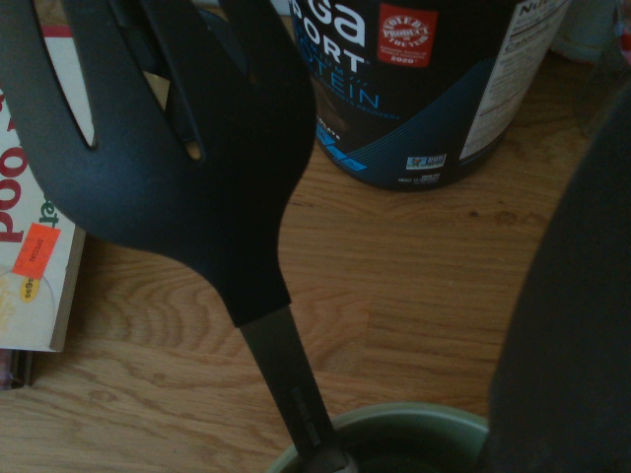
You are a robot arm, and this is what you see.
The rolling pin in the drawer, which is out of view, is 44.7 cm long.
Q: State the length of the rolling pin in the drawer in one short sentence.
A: The rolling pin is 44.7 cm long.
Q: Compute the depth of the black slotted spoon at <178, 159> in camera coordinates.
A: About 0.129 m.
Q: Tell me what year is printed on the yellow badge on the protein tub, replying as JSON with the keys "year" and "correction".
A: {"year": 2020, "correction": "The badge is red, not yellow."}
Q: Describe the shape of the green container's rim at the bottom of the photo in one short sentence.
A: The rim is rounded, curving like part of a circle.
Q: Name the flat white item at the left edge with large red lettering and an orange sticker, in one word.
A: Book
